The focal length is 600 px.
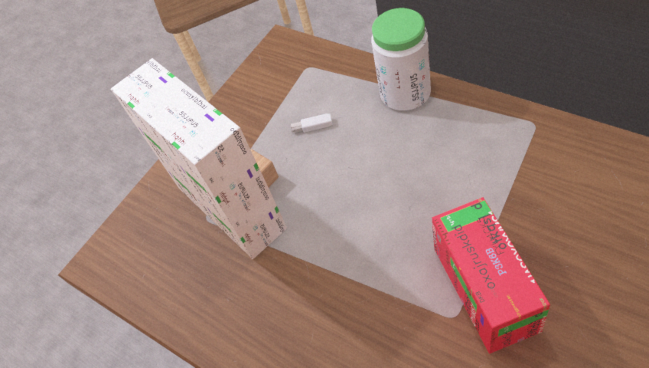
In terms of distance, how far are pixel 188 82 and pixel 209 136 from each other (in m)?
1.759

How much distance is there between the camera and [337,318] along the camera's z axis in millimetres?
672

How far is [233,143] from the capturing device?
596 millimetres

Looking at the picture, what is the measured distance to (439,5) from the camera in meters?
1.170

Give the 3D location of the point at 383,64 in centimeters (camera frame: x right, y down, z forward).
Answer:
(7.4, -15.1, 75.6)

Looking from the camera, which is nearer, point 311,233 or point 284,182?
point 311,233

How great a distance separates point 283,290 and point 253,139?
240mm

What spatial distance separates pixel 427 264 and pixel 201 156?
0.286 m

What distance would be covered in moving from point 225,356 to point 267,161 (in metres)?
0.244

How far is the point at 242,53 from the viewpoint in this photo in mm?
2305

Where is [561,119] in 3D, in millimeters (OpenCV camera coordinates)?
(303, -83, 767)

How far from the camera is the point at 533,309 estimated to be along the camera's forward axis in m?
0.562

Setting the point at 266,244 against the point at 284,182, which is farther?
the point at 284,182

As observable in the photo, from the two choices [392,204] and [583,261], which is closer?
[583,261]

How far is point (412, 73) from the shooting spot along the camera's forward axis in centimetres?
75.9

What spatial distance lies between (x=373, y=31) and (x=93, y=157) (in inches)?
65.27

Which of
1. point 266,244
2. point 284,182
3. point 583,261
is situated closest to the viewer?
point 583,261

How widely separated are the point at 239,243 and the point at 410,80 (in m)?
0.298

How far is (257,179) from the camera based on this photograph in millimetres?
654

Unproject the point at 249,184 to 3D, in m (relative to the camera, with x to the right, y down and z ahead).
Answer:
(-0.081, 0.000, 0.649)

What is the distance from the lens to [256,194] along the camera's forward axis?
66.7 cm

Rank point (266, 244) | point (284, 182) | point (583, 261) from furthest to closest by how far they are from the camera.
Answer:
point (284, 182) > point (266, 244) > point (583, 261)

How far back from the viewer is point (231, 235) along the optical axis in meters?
0.734
